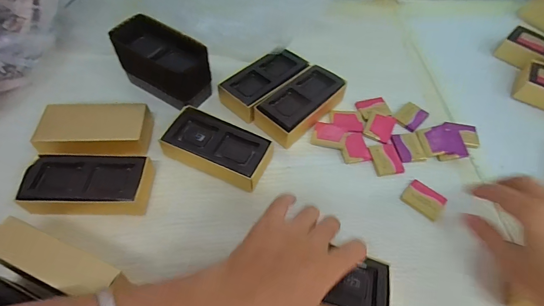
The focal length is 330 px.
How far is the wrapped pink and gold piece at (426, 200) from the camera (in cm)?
35.1
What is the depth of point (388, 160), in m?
0.378
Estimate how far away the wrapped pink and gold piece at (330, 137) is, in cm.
39.7
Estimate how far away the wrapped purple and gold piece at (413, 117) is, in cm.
41.8
